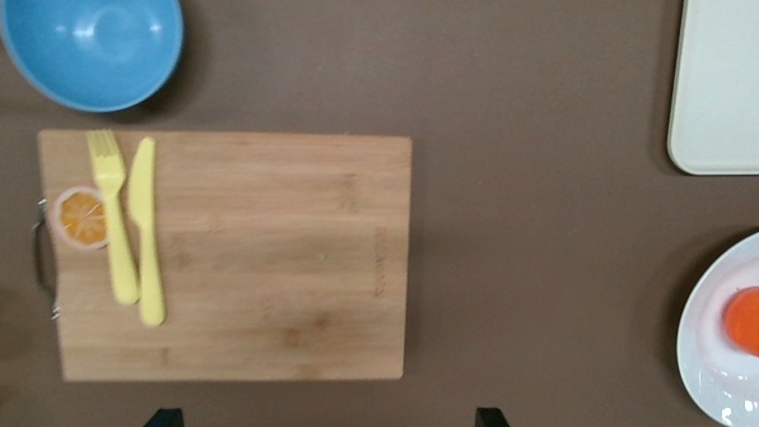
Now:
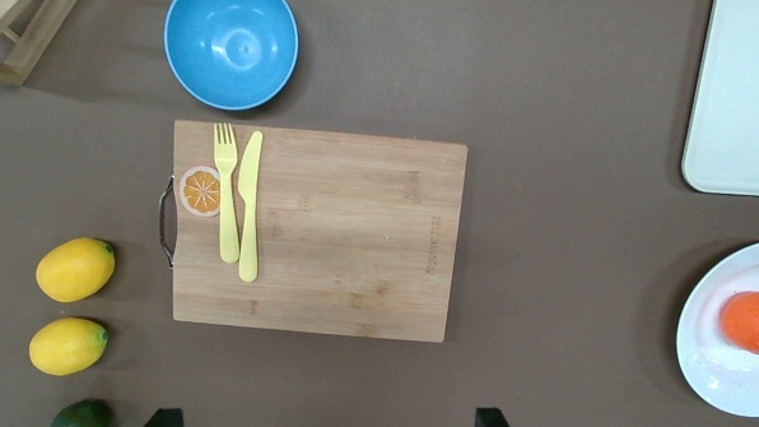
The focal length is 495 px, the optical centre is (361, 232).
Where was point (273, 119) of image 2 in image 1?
[166, 121]
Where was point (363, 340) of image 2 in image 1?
[306, 384]
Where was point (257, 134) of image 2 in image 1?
[147, 141]
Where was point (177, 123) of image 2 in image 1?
[43, 134]
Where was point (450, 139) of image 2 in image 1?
[389, 132]
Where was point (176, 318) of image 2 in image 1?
[69, 377]
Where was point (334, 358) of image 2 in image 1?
[272, 409]
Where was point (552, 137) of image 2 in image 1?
[513, 120]
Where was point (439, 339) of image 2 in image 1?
[397, 374]
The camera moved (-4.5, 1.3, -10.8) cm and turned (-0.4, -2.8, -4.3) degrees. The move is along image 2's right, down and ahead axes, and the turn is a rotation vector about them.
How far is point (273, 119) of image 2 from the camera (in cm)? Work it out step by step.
Same point in image 1: (166, 121)
Lens distortion: small
With the camera's turn undone = (166, 121) rotated by (0.4, 2.8, 4.3) degrees = (202, 106)
Disparity in x = 202 - 273 = -71 px
Pixels from centre = 202 - 361 = -159 px
Depth = (focal length * move right - pixels from centre * move ahead) / disparity = (495 * (-4.5) - (-159) * (-10.8)) / (-71) = (-2227.5 - 1717.2) / (-71) = -3944.7 / (-71) = 55.6 cm
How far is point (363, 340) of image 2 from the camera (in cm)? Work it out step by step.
Same point in image 1: (306, 384)
Lens distortion: small
With the camera's turn undone = (306, 384) rotated by (0.4, 2.8, 4.3) degrees = (319, 376)
Disparity in x = 319 - 363 = -44 px
Pixels from centre = 319 - 361 = -42 px
Depth = (focal length * move right - pixels from centre * move ahead) / disparity = (495 * (-4.5) - (-42) * (-10.8)) / (-44) = (-2227.5 - 453.6) / (-44) = -2681.1 / (-44) = 60.9 cm
